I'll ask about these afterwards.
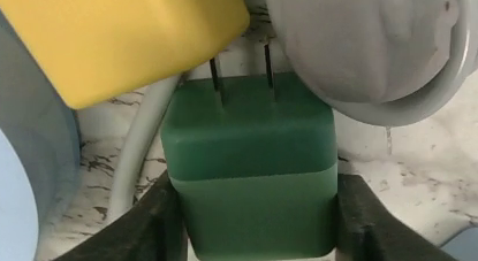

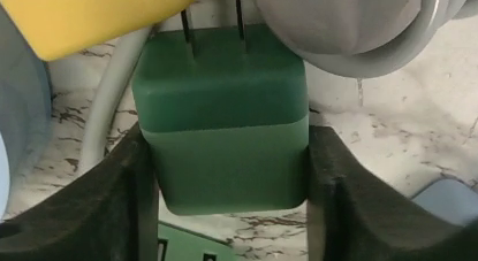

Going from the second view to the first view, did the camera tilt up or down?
up
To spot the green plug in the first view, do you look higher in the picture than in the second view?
no
